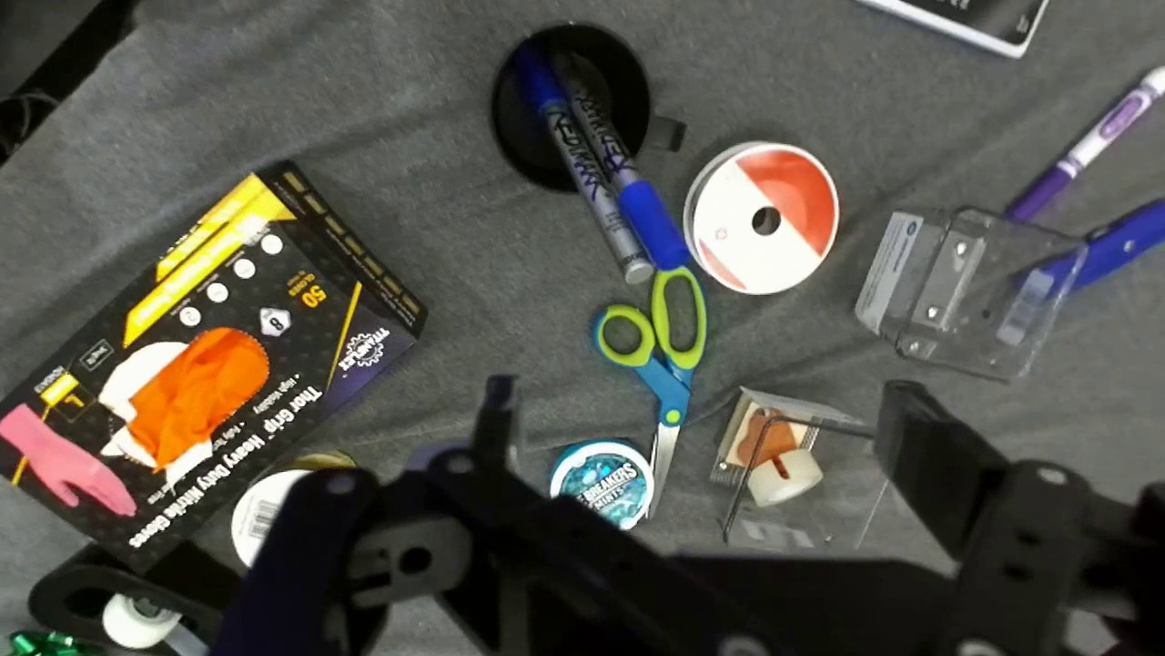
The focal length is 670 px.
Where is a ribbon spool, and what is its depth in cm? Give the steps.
Pixel: (787, 195)
Edge pixels: (684, 208), (837, 227)
Size in pixels = √((837 − 684)² + (227 − 208)²) = 154 px
True size ≈ 10.8 cm
Depth = focal length × true size ÷ size in pixels = 670 × 10.8 ÷ 154 = 47.0 cm
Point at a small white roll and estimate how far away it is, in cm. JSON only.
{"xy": [795, 480], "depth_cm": 49.1}
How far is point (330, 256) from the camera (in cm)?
39.0
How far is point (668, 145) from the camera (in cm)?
44.1
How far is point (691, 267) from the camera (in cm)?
47.9
